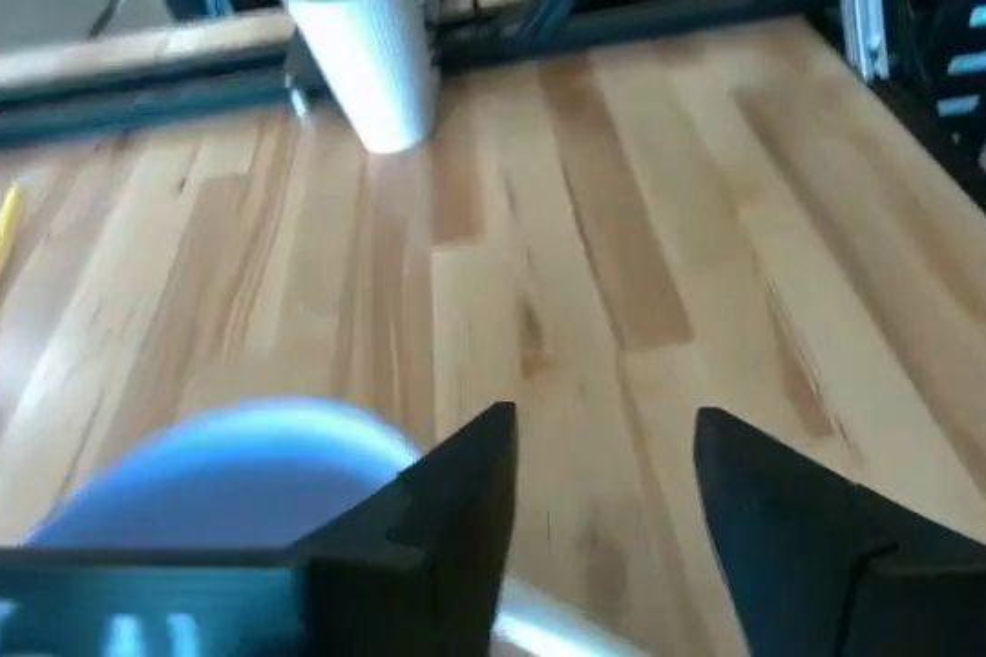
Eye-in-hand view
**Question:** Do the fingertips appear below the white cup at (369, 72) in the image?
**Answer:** Yes.

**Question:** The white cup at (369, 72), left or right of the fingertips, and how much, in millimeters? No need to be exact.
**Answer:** 138 millimetres to the left.

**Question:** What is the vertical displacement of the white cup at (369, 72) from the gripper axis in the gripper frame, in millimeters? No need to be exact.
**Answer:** 85 millimetres up.

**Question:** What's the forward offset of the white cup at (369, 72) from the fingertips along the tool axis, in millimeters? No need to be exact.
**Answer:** About 322 millimetres.

